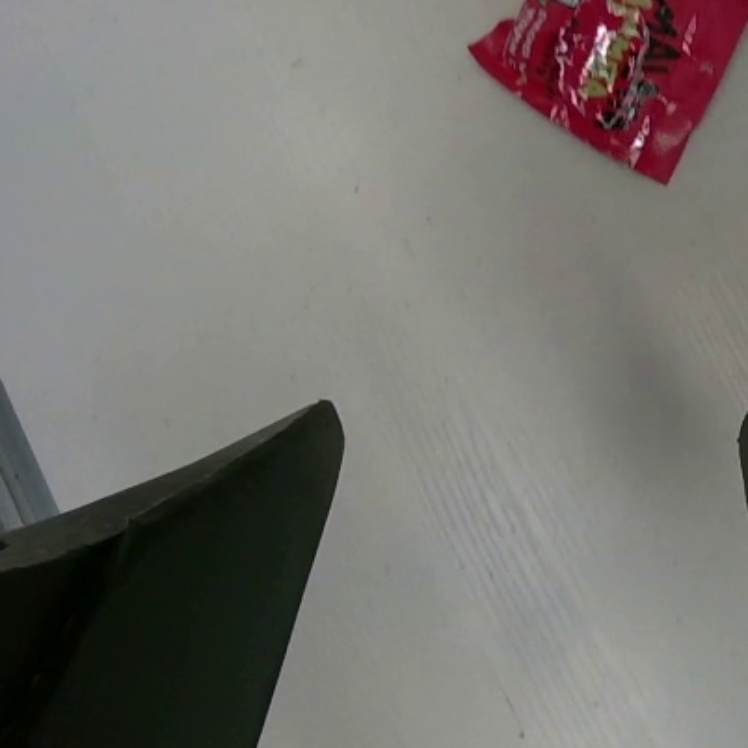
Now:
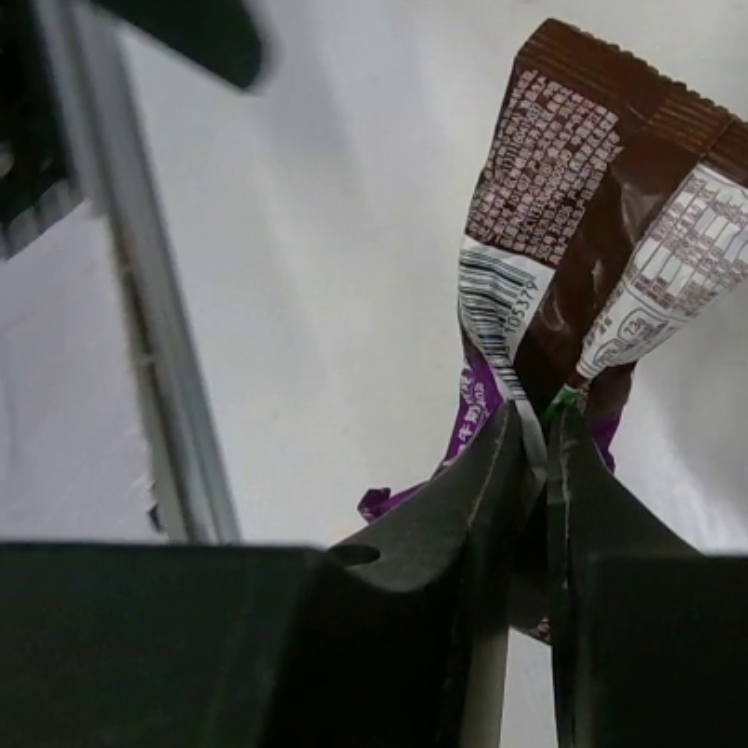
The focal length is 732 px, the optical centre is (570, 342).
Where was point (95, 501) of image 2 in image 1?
out of view
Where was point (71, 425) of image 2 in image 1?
out of view
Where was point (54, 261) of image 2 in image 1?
out of view
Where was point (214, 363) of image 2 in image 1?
[20, 380]
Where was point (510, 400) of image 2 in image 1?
moved
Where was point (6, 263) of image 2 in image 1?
out of view
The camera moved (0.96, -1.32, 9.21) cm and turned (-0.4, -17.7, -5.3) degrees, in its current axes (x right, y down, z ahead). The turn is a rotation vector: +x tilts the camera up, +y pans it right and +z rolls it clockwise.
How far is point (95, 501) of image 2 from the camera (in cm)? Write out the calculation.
In image 1: out of view, so can't triangulate
Estimated depth ~ 34.7 cm
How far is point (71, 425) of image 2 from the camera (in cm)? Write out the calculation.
In image 1: out of view, so can't triangulate
Estimated depth ~ 36.1 cm
